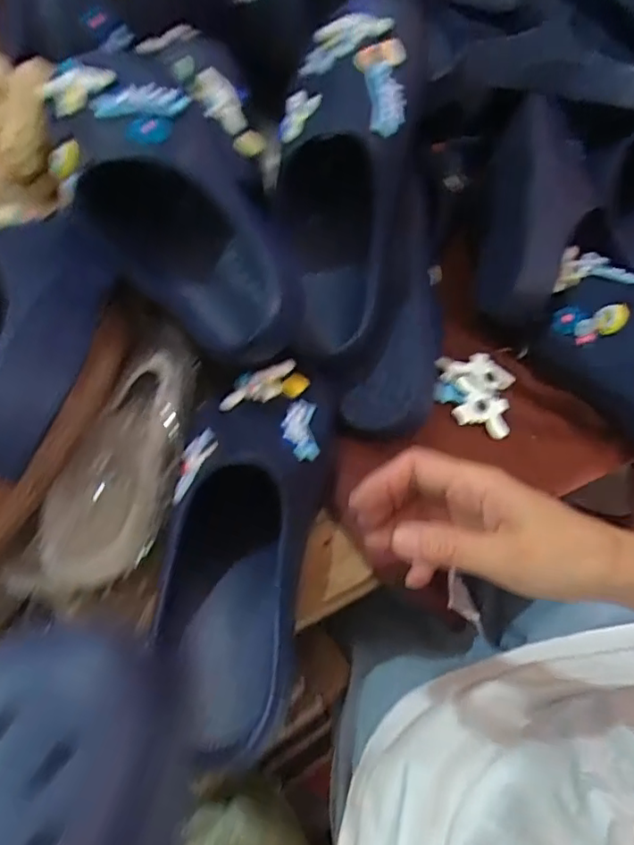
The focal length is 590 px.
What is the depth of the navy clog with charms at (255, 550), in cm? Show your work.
Endpoints: (268, 402), (202, 771)
Actual size: about 26.0 cm
Size in pixels = sqrt((268 - 202)^2 + (771 - 402)^2) = 375 px
Depth = focal length * actual size / size in pixels = 590 * 26.0 / 375 = 40.9 cm
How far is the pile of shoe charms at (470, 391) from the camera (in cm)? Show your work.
Endpoints: (488, 354), (488, 435)
Actual size: about 7.2 cm
Size in pixels = 435 - 354 = 81 px
Depth = focal length * actual size / size in pixels = 590 * 7.2 / 81 = 52.4 cm
